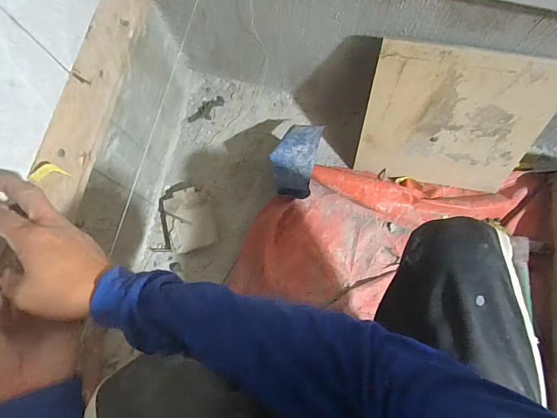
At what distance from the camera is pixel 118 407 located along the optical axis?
28.1 centimetres

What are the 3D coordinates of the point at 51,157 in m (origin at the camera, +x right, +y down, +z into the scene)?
(-0.259, -0.059, 0.454)

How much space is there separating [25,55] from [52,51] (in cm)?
3.7

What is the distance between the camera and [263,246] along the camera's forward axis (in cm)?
73.6

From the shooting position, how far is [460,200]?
72.1cm

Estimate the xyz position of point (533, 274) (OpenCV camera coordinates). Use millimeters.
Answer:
(501, 129, 717)

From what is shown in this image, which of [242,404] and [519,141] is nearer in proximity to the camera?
[242,404]

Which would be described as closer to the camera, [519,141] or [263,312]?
[263,312]

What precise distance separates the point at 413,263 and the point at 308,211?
0.380 metres

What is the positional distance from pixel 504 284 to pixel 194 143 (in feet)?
2.128

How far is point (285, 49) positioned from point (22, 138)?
0.443 m

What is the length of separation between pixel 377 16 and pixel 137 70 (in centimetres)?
38.6

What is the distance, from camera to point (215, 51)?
0.727 meters

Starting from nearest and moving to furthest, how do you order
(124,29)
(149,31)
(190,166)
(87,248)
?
(87,248)
(124,29)
(149,31)
(190,166)

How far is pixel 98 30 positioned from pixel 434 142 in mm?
555

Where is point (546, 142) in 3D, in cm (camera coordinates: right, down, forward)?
(54.4, -13.6, 74.0)

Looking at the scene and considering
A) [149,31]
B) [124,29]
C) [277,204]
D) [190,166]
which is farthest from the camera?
[190,166]

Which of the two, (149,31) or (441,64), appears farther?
(149,31)

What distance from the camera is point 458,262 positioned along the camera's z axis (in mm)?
374

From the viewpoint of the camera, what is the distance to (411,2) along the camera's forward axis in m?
0.506

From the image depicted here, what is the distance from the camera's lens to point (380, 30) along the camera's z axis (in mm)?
569

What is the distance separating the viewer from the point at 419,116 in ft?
2.125

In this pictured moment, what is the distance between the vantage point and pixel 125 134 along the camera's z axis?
0.628 metres
